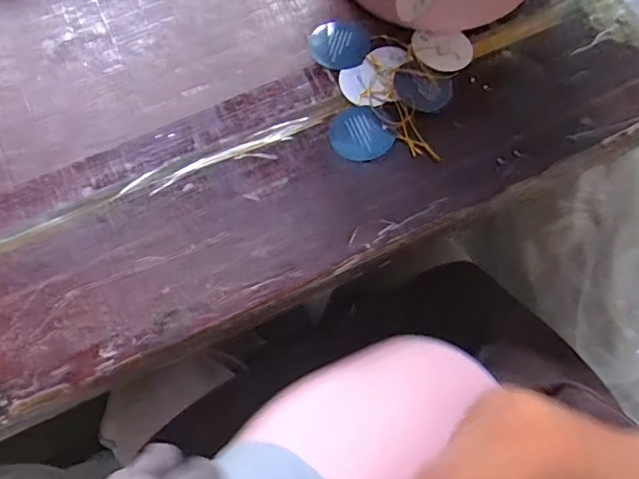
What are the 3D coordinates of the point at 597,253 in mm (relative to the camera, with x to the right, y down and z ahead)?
(302, 15, 596)

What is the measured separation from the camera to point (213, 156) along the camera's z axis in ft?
1.368

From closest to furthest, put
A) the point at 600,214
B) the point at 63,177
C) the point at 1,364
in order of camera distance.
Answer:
the point at 1,364, the point at 63,177, the point at 600,214

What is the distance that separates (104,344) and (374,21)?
355mm

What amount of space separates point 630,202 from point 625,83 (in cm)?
14.6

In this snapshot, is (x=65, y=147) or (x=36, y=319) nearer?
(x=36, y=319)

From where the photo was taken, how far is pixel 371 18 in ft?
1.553

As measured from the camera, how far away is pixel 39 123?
41.7cm

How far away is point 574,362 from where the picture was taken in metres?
0.524

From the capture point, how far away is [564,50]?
1.572ft

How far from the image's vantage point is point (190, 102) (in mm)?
433

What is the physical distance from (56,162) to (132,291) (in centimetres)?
13.0

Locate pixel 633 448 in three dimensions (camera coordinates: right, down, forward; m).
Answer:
(0.120, 0.080, 0.211)

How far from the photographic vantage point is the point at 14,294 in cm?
36.8

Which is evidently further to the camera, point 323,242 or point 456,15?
point 456,15

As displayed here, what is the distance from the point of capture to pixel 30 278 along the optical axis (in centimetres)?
37.2

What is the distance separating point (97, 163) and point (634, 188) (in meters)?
0.514

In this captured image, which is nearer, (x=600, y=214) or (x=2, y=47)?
(x=2, y=47)

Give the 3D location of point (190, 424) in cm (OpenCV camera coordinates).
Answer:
(-11.2, 16.1, 44.6)

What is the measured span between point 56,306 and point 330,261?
0.670ft

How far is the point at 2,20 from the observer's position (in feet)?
1.476

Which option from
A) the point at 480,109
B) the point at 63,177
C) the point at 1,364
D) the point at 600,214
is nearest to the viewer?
the point at 1,364

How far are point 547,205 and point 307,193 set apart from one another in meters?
0.319
